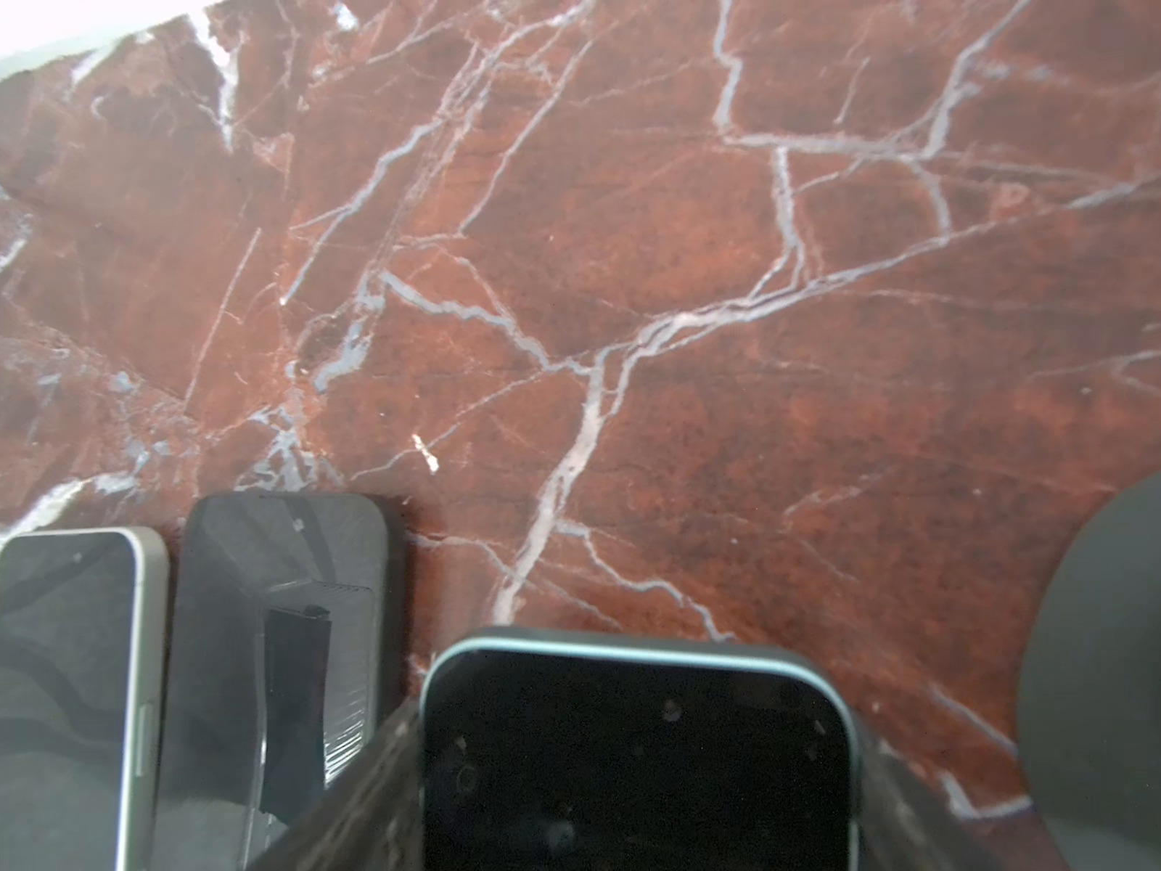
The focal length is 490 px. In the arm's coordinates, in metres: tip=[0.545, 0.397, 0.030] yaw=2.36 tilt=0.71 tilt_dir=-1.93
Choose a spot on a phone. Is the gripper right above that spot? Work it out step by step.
Phone: at (72, 676)
Going straight down, the gripper lands at: (634, 695)
Offset right in the picture ≈ -0.170 m
Offset up in the picture ≈ -0.006 m, after correcting for the viewing angle (in raw pixels, the point is above the landing spot)
Picture right, in the arm's axes = (cos(yaw), sin(yaw)) = (cos(2.36), sin(2.36)) = (-0.710, 0.704)
Picture up, in the arm's axes = (-sin(yaw), cos(yaw)) = (-0.704, -0.710)
Move = offset right × picture right + offset up × picture up = -0.170 × (-0.710, 0.704) + (-0.006) × (-0.704, -0.710) = (0.125, -0.115) m
Goal = tip + move = (0.545, 0.397) + (0.125, -0.115) = (0.670, 0.282) m
Length of the move = √(0.125² + (-0.115)²) = 0.170 m
Lined up (within 0.02 m)? 0.170 ≥ 0.02, so no
